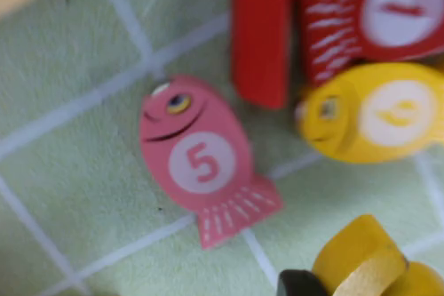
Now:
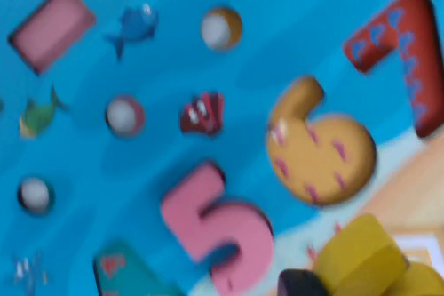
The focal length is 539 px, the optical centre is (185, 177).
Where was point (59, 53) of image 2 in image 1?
out of view
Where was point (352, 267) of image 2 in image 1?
moved
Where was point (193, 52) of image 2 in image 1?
out of view
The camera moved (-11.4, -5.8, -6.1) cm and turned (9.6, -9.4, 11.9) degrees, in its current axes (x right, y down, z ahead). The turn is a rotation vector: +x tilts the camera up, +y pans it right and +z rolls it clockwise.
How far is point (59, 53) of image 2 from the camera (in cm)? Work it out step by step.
Same point in image 1: out of view, so can't triangulate
Depth ≈ 16.3 cm
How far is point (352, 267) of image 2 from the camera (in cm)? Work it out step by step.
Same point in image 1: it moved, so can't triangulate
Depth ≈ 10.6 cm
